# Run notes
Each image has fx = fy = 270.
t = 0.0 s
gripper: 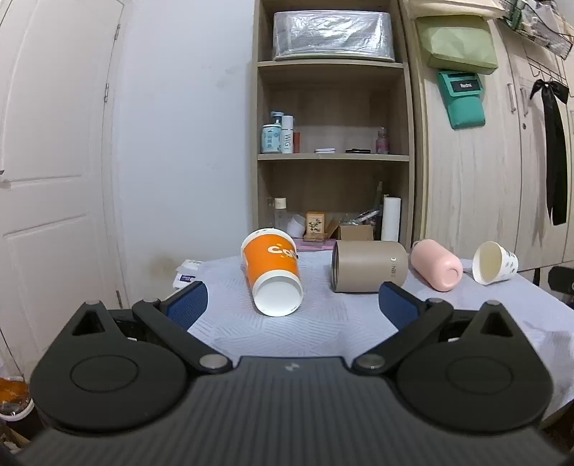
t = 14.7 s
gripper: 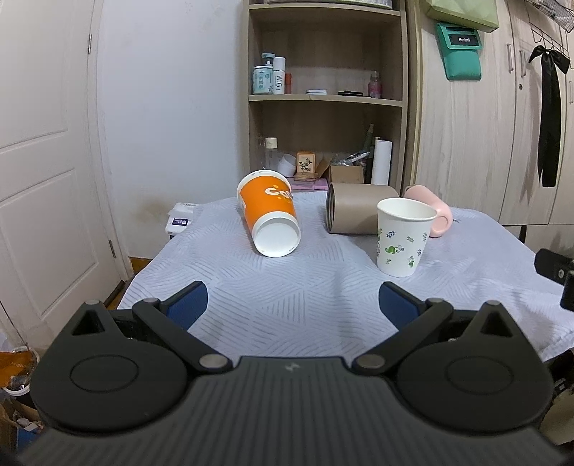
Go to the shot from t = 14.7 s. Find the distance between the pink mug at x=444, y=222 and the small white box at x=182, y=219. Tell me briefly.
~875 millimetres

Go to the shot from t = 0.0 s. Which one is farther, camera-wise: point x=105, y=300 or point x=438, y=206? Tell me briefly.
Point x=105, y=300 is farther.

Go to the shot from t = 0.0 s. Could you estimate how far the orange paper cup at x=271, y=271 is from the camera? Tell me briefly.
Approximately 308 millimetres.

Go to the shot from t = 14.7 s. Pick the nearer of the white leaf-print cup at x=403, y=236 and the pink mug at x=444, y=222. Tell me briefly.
Going with the white leaf-print cup.

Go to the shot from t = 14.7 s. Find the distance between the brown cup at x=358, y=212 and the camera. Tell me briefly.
Around 359 millimetres.

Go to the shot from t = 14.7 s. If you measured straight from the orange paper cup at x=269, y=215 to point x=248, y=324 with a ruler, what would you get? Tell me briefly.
The distance is about 137 millimetres.

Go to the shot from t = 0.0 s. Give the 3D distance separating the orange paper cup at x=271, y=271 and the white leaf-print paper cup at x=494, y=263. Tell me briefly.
Looks like 355 millimetres.

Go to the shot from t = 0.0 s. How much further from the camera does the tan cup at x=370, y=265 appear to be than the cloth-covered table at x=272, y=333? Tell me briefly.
That's about 70 millimetres.

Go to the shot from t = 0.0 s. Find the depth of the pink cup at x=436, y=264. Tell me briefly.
About 349 millimetres from the camera.

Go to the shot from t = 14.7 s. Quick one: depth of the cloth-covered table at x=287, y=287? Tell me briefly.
It's roughly 275 millimetres from the lens.

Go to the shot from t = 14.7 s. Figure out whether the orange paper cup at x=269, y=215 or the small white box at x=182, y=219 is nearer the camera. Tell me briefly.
The orange paper cup is nearer.

